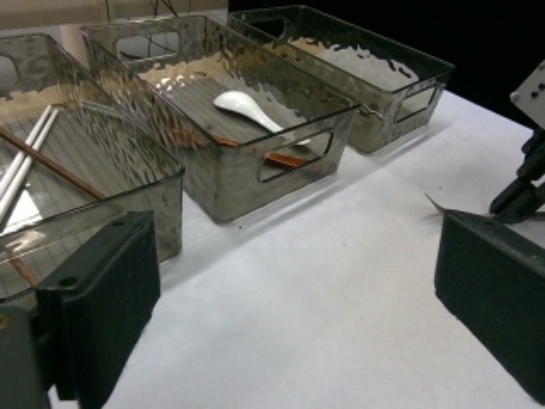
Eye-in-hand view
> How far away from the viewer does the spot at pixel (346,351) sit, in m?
around 0.237 meters
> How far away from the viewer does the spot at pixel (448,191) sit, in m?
around 0.386 meters
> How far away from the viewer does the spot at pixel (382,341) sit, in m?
around 0.246 meters
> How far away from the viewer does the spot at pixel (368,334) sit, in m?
around 0.248 meters
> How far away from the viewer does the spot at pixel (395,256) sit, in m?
around 0.306 meters
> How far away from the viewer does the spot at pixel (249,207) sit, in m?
around 0.310 meters
